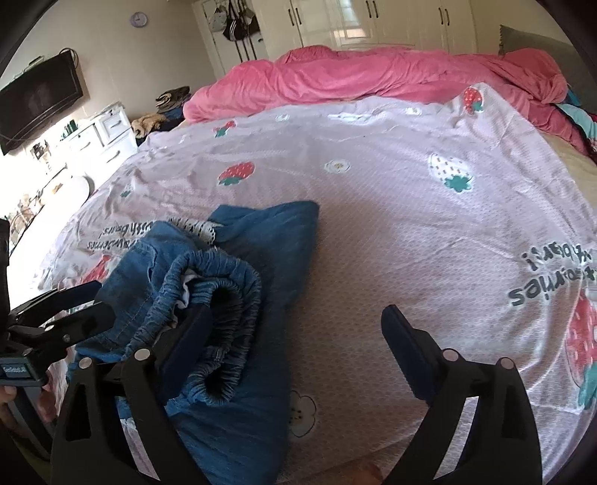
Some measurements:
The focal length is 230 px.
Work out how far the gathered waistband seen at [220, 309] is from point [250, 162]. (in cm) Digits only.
27.4
